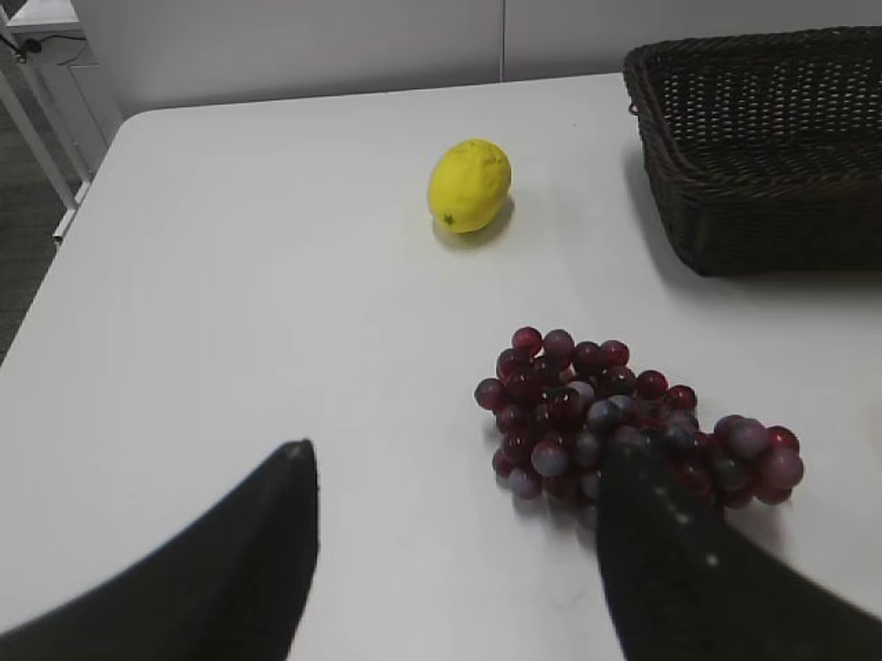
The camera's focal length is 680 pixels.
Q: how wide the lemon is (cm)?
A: 6.0 centimetres
